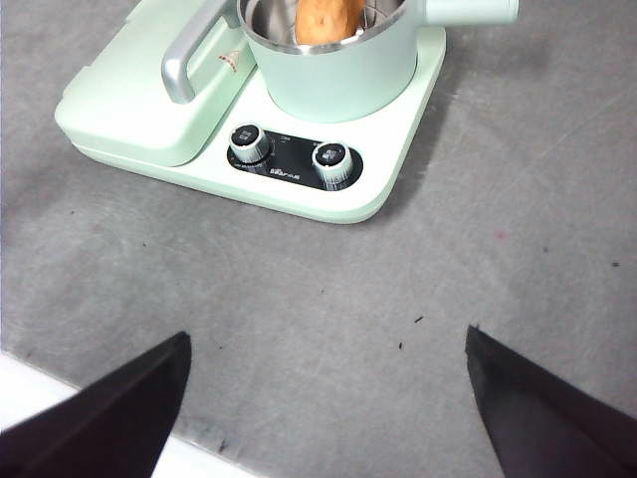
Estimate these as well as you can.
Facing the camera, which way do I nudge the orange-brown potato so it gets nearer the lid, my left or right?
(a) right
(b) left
a

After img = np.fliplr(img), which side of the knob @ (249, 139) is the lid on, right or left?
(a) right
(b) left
a

